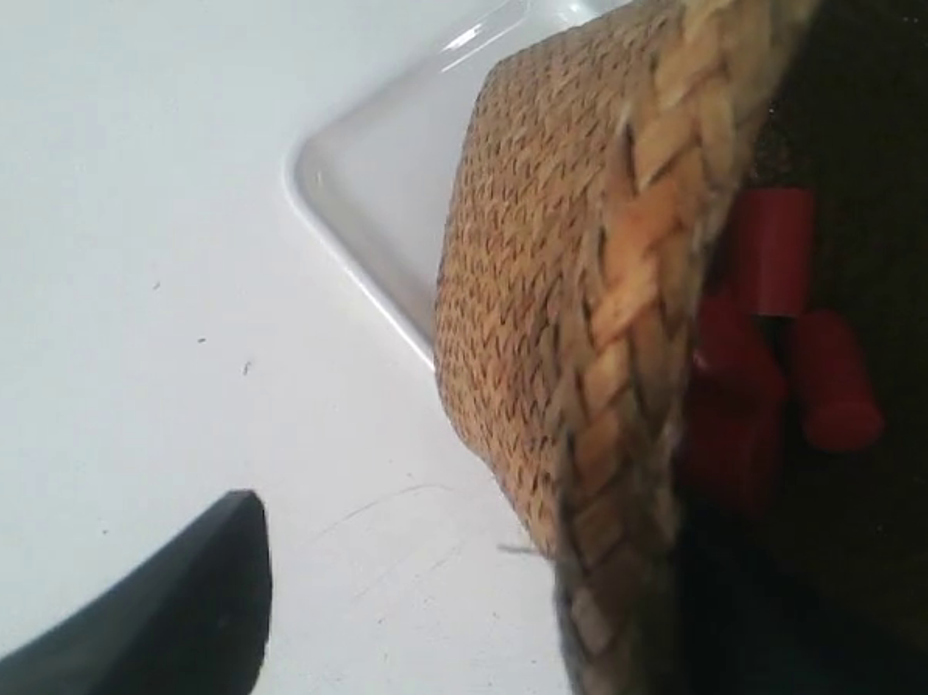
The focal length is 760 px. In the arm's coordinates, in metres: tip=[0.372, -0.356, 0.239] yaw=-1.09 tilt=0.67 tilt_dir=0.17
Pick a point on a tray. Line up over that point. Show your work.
Tray: at (369, 185)
Where the gripper would land: (327, 551)
Gap right in the picture ≈ 0.013 m
Gap up in the picture ≈ 0.169 m
Picture right, in the arm's axes = (cos(yaw), sin(yaw)) = (cos(-1.09), sin(-1.09)) = (0.462, -0.887)
Picture up, in the arm's axes = (-sin(yaw), cos(yaw)) = (0.887, 0.462)
Move = gap right * picture right + gap up * picture up = 0.013 * (0.462, -0.887) + 0.169 * (0.887, 0.462) = (0.156, 0.067) m
Target = tip + move = (0.372, -0.356) + (0.156, 0.067) = (0.528, -0.289) m
Length of the move = sqrt(0.156^2 + 0.067^2) = 0.170 m
Already lined up (within 0.02 m)? 0.170 >= 0.02, so no
